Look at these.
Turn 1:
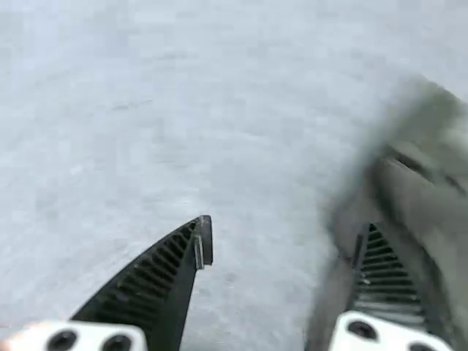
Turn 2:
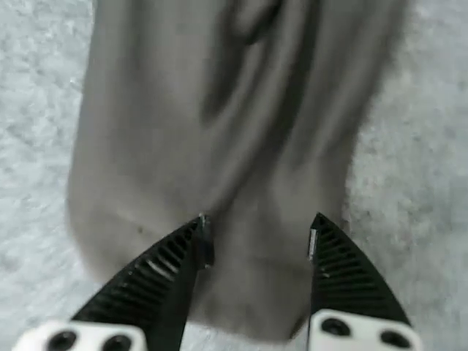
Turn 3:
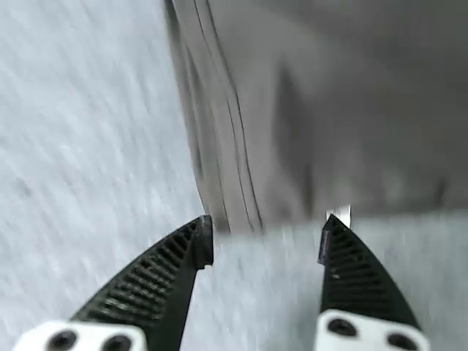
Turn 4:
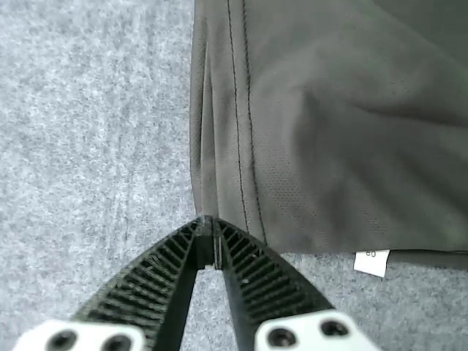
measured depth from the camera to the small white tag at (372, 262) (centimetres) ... 16.2
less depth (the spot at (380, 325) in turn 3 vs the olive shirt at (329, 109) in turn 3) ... spot at (380, 325) in turn 3
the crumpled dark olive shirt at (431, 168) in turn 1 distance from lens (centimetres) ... 26.7
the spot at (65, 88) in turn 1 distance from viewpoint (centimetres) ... 24.0
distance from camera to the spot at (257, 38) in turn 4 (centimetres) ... 15.5
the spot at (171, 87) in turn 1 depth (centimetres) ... 24.6
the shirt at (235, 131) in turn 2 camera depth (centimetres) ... 15.1
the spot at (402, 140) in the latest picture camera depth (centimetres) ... 15.3
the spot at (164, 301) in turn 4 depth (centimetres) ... 8.5
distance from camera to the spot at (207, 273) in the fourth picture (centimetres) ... 16.7
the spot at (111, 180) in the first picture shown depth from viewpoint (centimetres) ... 25.4
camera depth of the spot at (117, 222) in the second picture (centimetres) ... 16.1
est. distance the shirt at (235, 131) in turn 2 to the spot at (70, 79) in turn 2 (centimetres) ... 8.7
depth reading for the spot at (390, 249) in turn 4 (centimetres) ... 16.0
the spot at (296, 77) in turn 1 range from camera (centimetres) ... 25.2
